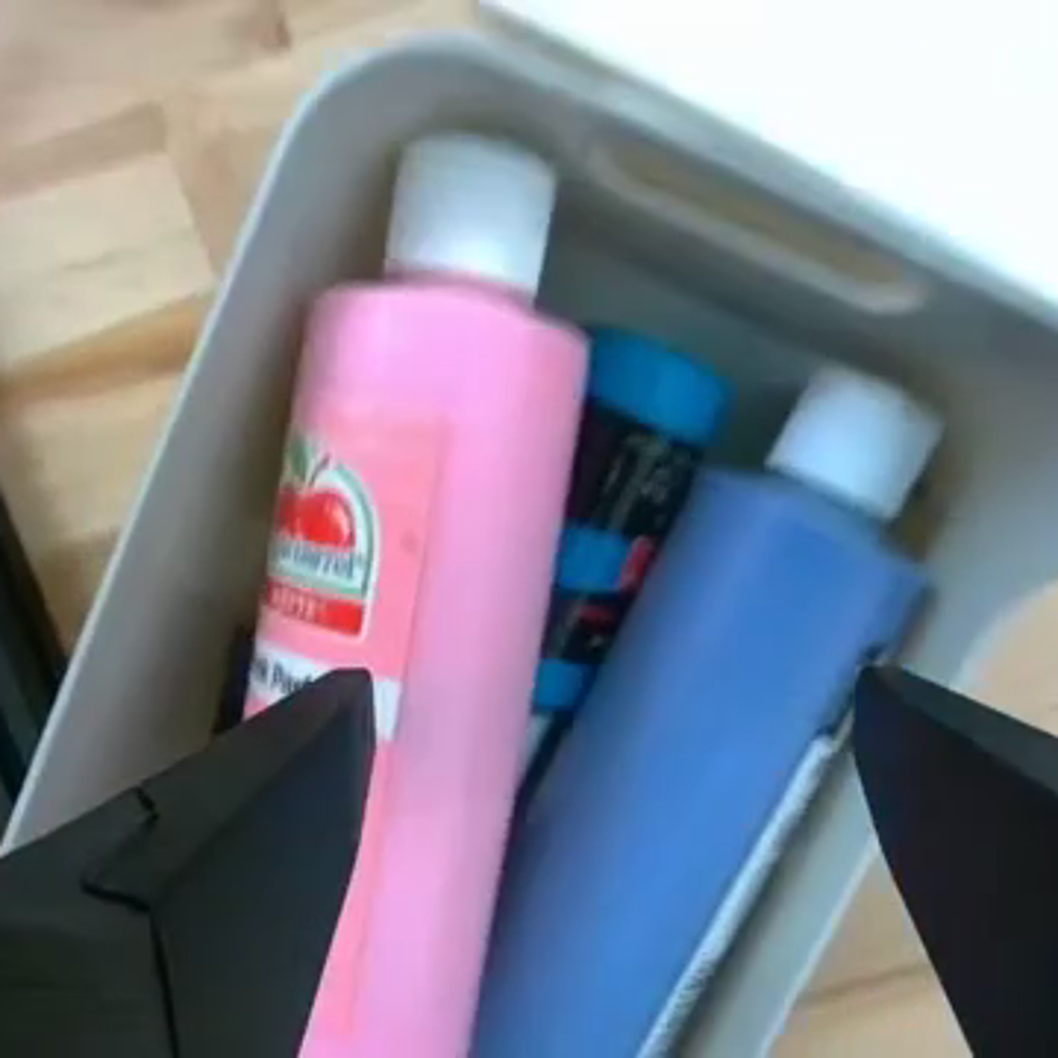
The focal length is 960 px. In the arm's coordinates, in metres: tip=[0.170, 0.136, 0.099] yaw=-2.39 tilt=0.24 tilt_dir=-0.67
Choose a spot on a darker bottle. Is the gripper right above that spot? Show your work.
Darker bottle: pixel (621, 486)
Where the gripper would land: (602, 593)
Offset right in the image ~ 0.004 m
Offset up in the image ~ 0.021 m
Image right, in the arm's axes = (cos(yaw), sin(yaw)) = (cos(-2.39), sin(-2.39)) = (-0.731, -0.683)
Image up, in the arm's axes = (-sin(yaw), cos(yaw)) = (0.683, -0.731)
Move = offset right * image right + offset up * image up = 0.004 * (-0.731, -0.683) + 0.021 * (0.683, -0.731) = (0.011, -0.018) m
New position = tip + move = (0.170, 0.136) + (0.011, -0.018) = (0.181, 0.118) m
Length of the move = sqrt(0.011**2 + (-0.018)**2) = 0.021 m
Lined up (within 0.02 m)? 0.021 >= 0.02, so no
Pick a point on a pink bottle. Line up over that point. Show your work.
Pink bottle: pixel (409, 562)
Where the gripper would land: (602, 593)
Offset right in the image ~ -0.030 m
Offset up in the image ~ 0.012 m
Image right, in the arm's axes = (cos(yaw), sin(yaw)) = (cos(-2.39), sin(-2.39)) = (-0.731, -0.683)
Image up, in the arm's axes = (-sin(yaw), cos(yaw)) = (0.683, -0.731)
Move = offset right * image right + offset up * image up = -0.030 * (-0.731, -0.683) + 0.012 * (0.683, -0.731) = (0.030, 0.012) m
New position = tip + move = (0.170, 0.136) + (0.030, 0.012) = (0.200, 0.148) m
Length of the move = sqrt(0.030**2 + 0.012**2) = 0.032 m
Lined up already (within 0.02 m)? 0.032 >= 0.02, so no
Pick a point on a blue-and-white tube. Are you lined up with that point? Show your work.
Blue-and-white tube: pixel (718, 736)
Where the gripper would land: (602, 593)
Offset right in the image ~ 0.021 m
Offset up in the image ~ -0.023 m
Image right, in the arm's axes = (cos(yaw), sin(yaw)) = (cos(-2.39), sin(-2.39)) = (-0.731, -0.683)
Image up, in the arm's axes = (-sin(yaw), cos(yaw)) = (0.683, -0.731)
Move = offset right * image right + offset up * image up = 0.021 * (-0.731, -0.683) + (-0.023) * (0.683, -0.731) = (-0.031, 0.002) m
New position = tip + move = (0.170, 0.136) + (-0.031, 0.002) = (0.139, 0.138) m
Length of the move = sqrt((-0.031)**2 + 0.002**2) = 0.031 m
Lined up (within 0.02 m)? 0.031 >= 0.02, so no
